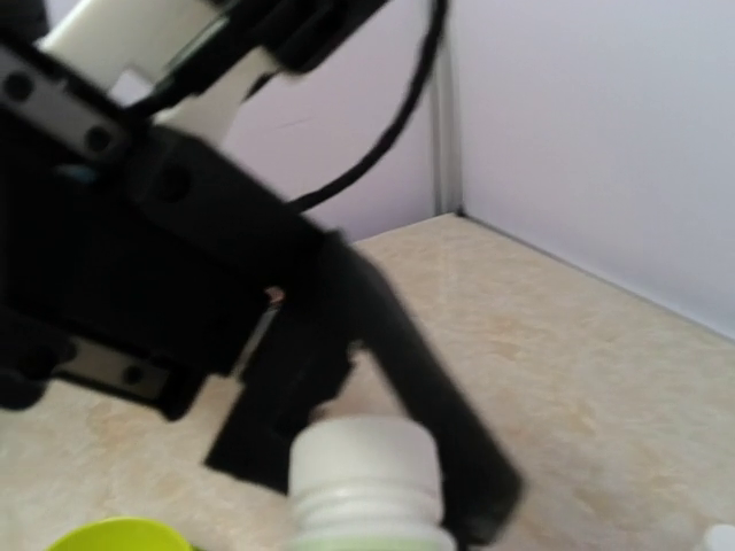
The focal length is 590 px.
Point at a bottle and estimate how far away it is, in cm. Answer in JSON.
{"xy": [363, 473], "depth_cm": 8.5}
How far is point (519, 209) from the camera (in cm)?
83.8
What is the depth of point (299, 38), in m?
0.125
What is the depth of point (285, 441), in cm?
13.8
